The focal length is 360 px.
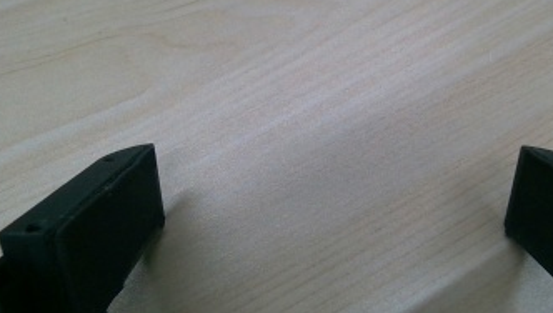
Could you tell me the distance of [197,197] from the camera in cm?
10.3

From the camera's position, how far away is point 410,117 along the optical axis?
0.108 m

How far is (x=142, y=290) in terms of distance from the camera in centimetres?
9.5

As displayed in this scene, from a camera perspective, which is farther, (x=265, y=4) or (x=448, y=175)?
(x=265, y=4)

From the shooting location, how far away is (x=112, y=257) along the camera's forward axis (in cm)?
7.1

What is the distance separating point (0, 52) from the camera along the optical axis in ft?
0.422

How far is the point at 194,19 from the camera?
129mm

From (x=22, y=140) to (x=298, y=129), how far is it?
0.084 metres

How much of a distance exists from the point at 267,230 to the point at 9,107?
0.303 ft

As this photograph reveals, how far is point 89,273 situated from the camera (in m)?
0.065

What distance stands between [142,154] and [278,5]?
3.09 inches

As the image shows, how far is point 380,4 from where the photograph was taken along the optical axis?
0.127 meters

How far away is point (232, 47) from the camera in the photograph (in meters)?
0.123

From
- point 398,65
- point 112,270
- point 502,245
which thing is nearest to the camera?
point 112,270

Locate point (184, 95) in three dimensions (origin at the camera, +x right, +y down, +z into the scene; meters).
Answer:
(-0.029, -0.020, 0.117)

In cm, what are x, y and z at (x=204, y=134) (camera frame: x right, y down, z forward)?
(-2.2, -0.7, 11.1)

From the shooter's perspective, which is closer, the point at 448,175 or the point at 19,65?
the point at 448,175

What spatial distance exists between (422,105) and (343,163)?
0.032 m

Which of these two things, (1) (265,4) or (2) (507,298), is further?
(1) (265,4)

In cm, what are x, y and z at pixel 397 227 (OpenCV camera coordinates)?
(3.3, 1.9, 9.6)

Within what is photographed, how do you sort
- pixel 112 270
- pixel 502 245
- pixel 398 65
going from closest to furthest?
pixel 112 270 → pixel 502 245 → pixel 398 65

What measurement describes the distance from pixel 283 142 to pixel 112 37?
74 mm

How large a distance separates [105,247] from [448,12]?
12.8cm
